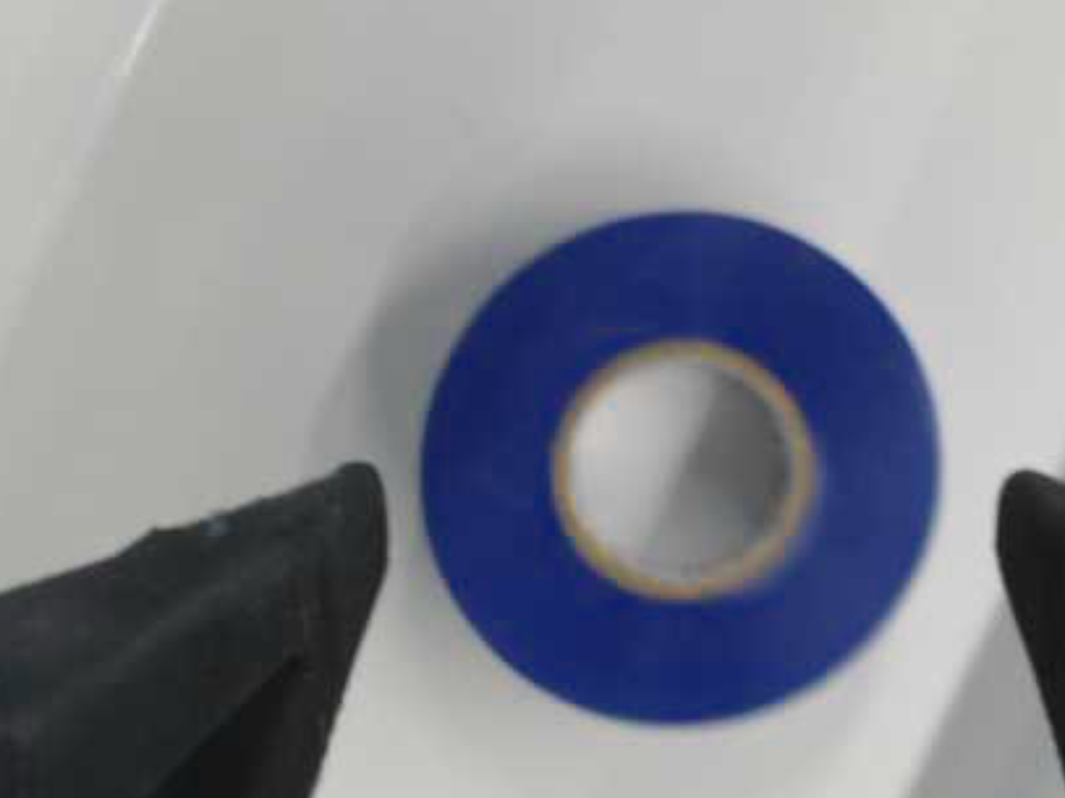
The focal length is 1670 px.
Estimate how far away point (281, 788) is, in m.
0.136
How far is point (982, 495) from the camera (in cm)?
25.9
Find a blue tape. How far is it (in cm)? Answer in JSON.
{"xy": [739, 283], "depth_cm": 23.8}
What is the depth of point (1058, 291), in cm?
25.9
